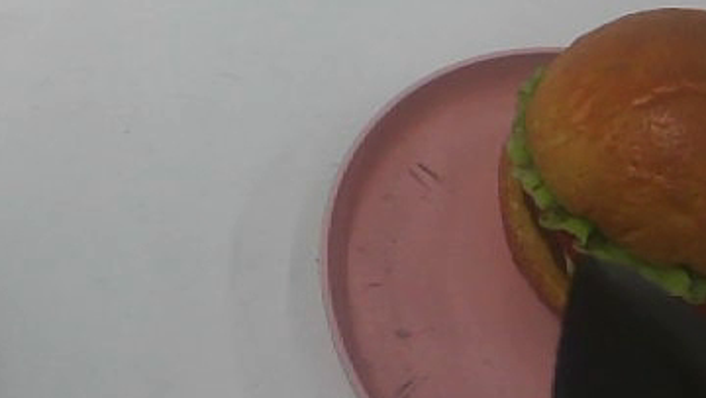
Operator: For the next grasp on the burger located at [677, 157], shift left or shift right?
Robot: right
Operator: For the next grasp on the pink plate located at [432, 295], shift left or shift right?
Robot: right
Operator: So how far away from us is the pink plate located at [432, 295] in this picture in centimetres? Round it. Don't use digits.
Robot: thirty-eight centimetres
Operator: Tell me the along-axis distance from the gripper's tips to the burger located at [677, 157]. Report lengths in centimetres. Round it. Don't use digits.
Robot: seventeen centimetres
